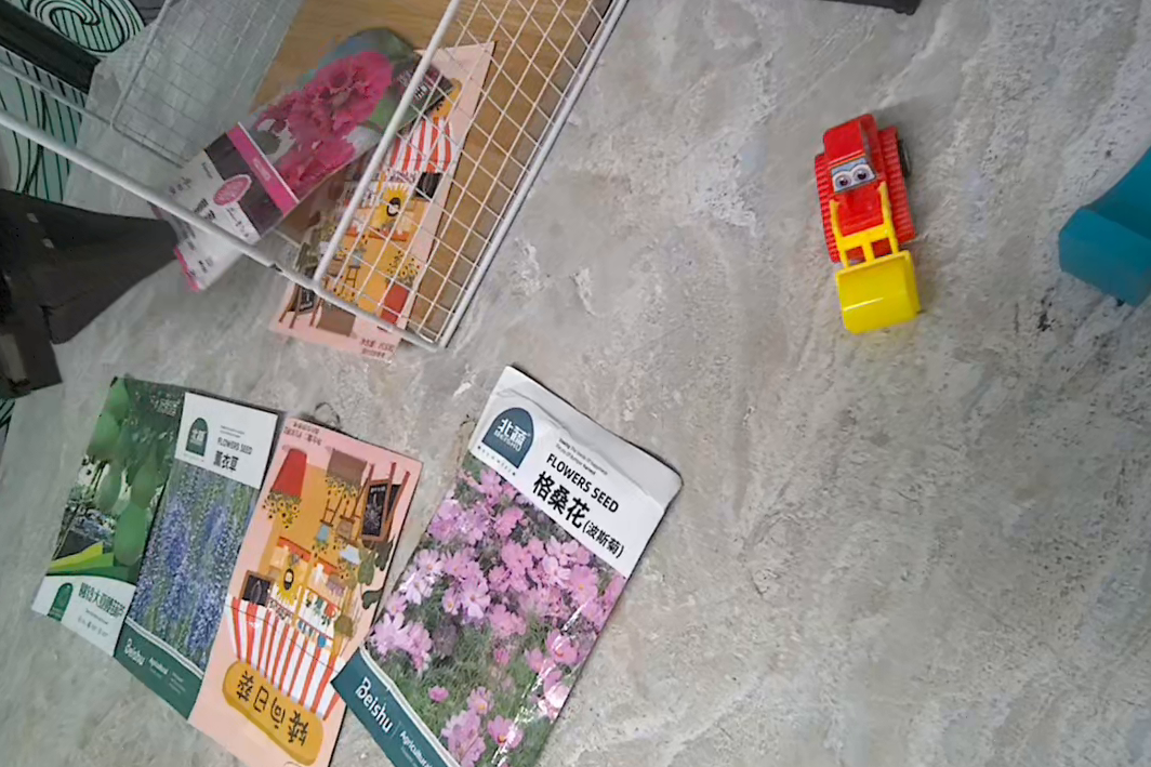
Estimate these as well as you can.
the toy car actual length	2.7 inches.
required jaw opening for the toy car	1.2 inches.
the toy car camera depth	9.9 inches.
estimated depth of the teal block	8.1 inches.
